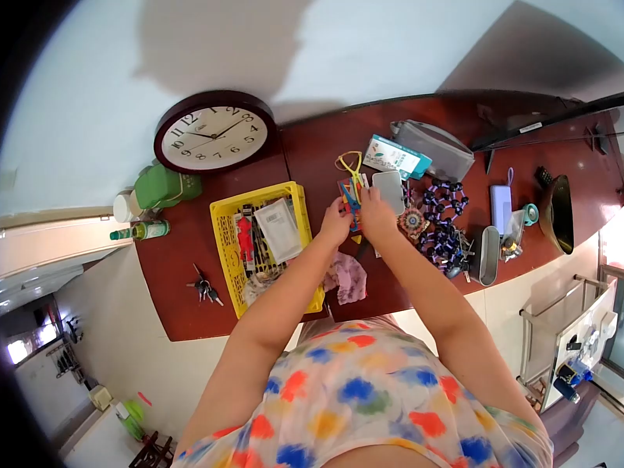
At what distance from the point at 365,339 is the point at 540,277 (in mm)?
1781

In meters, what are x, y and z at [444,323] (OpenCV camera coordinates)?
(0.211, 0.147, 0.326)

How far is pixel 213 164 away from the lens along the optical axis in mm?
587

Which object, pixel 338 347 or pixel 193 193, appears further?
pixel 193 193

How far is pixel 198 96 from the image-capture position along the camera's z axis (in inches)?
13.48

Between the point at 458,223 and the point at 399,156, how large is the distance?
25.8 centimetres

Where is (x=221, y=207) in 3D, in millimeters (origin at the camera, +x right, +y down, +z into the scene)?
(-220, -63, 550)

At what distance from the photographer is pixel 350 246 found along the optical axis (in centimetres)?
59.9

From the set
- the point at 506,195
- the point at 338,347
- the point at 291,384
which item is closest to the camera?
the point at 291,384

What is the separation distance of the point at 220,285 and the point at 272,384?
48.0cm

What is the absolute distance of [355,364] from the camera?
0.272 meters

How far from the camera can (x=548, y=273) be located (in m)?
1.175

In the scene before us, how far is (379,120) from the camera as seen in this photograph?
601mm

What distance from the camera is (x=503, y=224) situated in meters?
0.514

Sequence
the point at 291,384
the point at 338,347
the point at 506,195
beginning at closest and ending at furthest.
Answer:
the point at 291,384, the point at 338,347, the point at 506,195

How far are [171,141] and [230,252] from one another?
1.031 ft

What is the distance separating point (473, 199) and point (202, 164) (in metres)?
0.740

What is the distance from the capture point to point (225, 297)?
68.2 centimetres

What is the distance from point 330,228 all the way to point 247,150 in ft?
1.033

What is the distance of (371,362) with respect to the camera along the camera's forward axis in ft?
0.889

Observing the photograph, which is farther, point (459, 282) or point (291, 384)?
point (459, 282)

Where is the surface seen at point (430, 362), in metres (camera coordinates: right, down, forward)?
(0.154, 0.177, 0.261)
